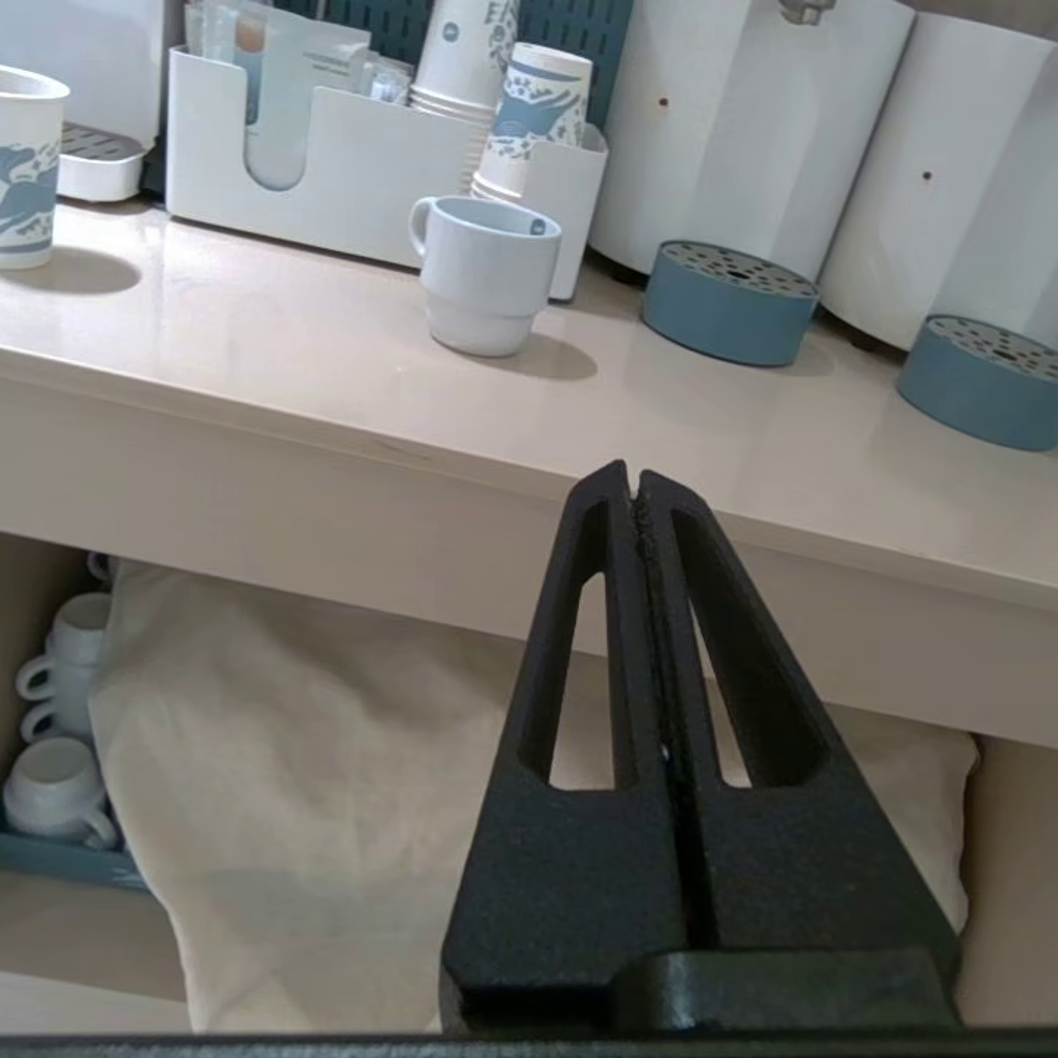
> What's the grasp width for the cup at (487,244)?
About 7.2 cm, judging by the image.
